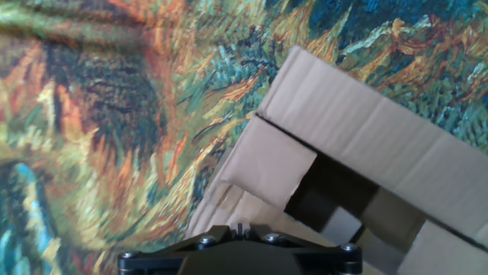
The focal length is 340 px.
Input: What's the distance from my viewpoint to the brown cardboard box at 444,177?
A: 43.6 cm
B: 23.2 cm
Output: B
